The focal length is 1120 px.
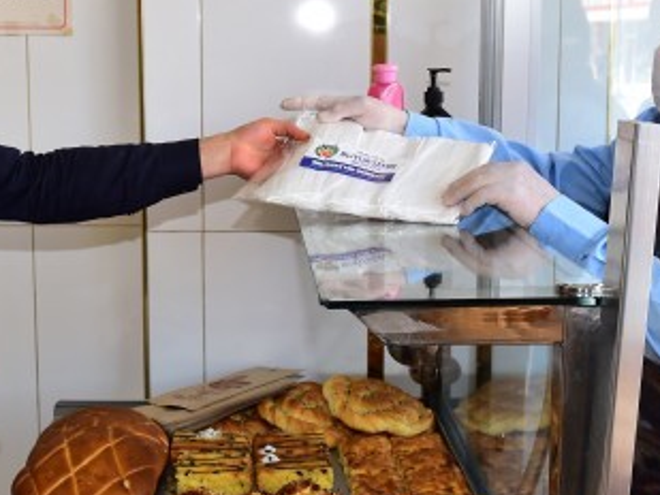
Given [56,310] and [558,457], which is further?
[56,310]

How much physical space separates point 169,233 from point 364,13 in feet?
2.19

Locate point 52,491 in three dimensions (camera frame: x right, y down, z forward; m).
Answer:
(-0.45, 0.40, 1.81)

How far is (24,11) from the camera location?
2.60 m

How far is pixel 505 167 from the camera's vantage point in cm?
149

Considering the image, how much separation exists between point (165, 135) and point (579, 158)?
92 centimetres

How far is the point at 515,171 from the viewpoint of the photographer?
1.48 metres

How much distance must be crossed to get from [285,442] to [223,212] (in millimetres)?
675

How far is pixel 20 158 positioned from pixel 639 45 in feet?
4.17

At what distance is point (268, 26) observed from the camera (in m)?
2.49

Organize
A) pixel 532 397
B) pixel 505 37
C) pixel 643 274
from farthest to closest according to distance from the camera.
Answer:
pixel 505 37, pixel 532 397, pixel 643 274

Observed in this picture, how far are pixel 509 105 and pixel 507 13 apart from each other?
0.63ft

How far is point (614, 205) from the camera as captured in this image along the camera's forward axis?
42.7 inches

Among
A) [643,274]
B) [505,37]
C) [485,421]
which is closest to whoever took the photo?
[643,274]

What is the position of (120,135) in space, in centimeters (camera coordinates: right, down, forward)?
(-50, -27, 267)

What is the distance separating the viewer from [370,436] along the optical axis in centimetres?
217

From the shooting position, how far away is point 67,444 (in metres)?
1.91

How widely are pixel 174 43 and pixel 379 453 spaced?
1.02m

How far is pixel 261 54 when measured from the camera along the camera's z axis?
250 centimetres

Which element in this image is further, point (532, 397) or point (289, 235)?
point (289, 235)

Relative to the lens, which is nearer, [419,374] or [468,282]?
[468,282]

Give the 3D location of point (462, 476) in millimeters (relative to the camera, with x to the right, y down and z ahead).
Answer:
(225, 393, 1948)

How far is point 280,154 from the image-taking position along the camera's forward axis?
2040mm
